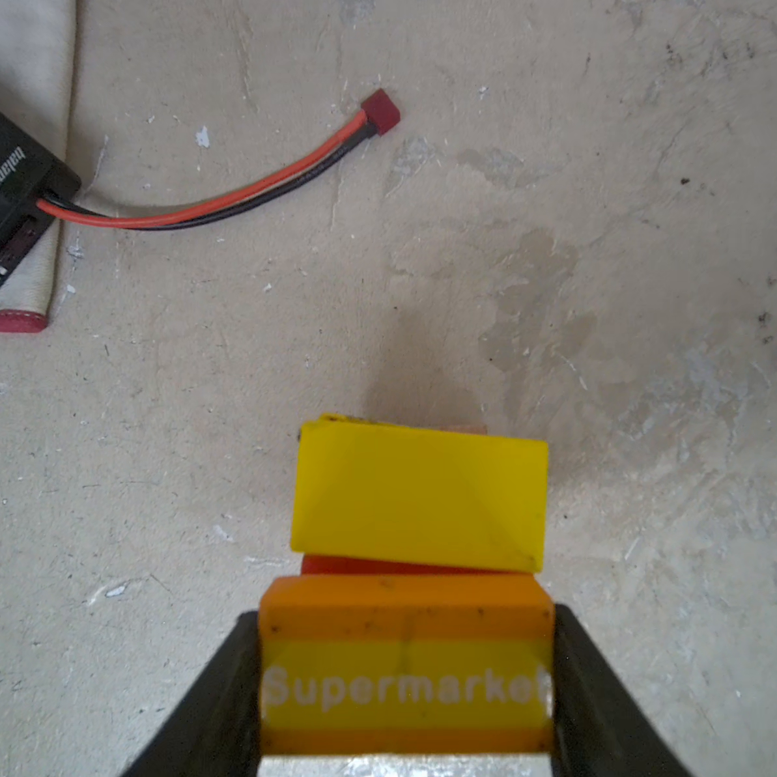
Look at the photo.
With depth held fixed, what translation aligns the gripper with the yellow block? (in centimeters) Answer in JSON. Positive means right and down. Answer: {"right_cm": 0.7, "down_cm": -2.1}
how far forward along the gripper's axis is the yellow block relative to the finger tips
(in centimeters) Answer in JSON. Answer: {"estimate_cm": 1.7}
